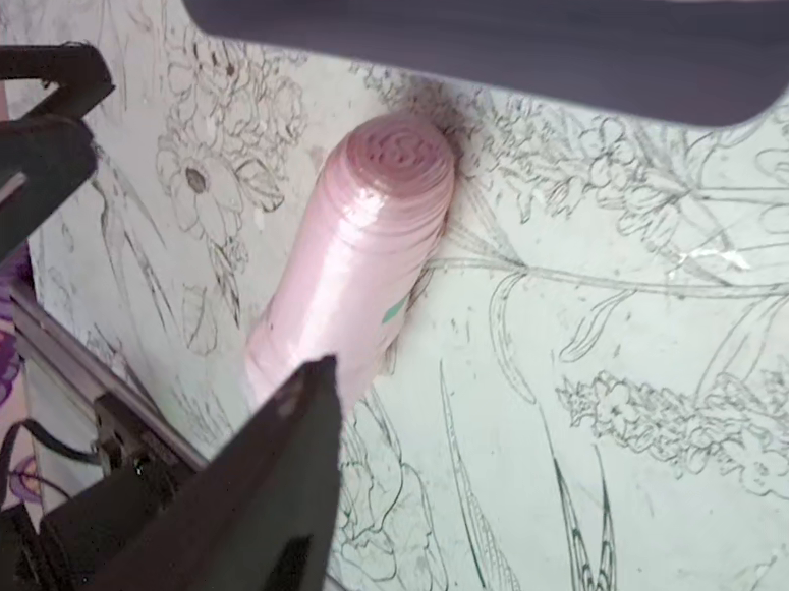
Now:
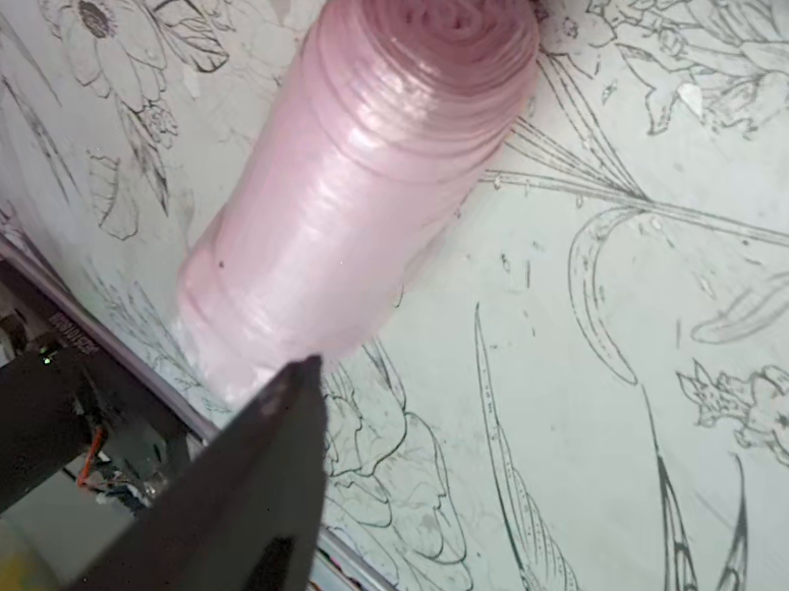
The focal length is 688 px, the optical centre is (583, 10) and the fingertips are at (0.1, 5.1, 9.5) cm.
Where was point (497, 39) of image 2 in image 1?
[423, 166]
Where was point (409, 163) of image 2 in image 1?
[371, 239]
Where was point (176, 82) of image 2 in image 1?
[249, 221]
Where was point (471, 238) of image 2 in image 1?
[432, 310]
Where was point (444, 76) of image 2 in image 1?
[389, 188]
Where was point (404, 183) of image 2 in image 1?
[370, 253]
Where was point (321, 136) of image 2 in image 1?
[325, 228]
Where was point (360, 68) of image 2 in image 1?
[344, 186]
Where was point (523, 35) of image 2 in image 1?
[441, 164]
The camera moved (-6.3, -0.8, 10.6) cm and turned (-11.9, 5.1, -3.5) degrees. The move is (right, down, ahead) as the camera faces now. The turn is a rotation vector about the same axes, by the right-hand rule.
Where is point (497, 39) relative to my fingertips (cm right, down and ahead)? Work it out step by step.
In image 1: (423, 166)
Lens distortion: small
With the camera's turn undone = (423, 166) rotated by (11.9, -5.1, 3.5) degrees = (356, 11)
Parallax in x = 356 - 497 = -141 px
Pixels from centre = 356 - 583 = -227 px
Depth = (focal length · move right - pixels from centre · move ahead) / parallax = (688 · (-6.3) - (-227) · 10.6) / (-141) = (-4334.4 - (-2406.2)) / (-141) = -1928.2 / (-141) = 13.7 cm
Right of the camera = (x - centre x) · depth / focal length = (497 - 583) · 13.7 / 688 = -1.7 cm
Down from the camera = (y - centre y) · depth / focal length = (39 - 10) · 13.7 / 688 = 0.6 cm
Offset = (right, down, depth) - fingertips = (-1.7, 0.6, 13.7) - (0.1, 5.1, 9.5) = (-1.8, -4.5, 4.2) cm
If I closed now, would that point be between the fingertips? no
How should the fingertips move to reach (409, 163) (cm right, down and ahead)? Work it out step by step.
In image 1: (371, 239)
Lens distortion: small
With the camera's turn undone = (371, 239) rotated by (11.9, -5.1, 3.5) degrees = (304, 78)
Parallax in x = 304 - 409 = -105 px
Pixels from centre = 304 - 583 = -279 px
Depth = (focal length · move right - pixels from centre · move ahead) / parallax = (688 · (-6.3) - (-279) · 10.6) / (-105) = (-4334.4 - (-2957.4)) / (-105) = -1377 / (-105) = 13.1 cm
Right of the camera ≈ -3.3 cm
Down from the camera ≈ 2.7 cm
Offset = (right, down, depth) - fingertips = (-3.3, 2.7, 13.1) - (0.1, 5.1, 9.5) = (-3.4, -2.4, 3.6) cm
If I closed now, would that point be between the fingertips? no
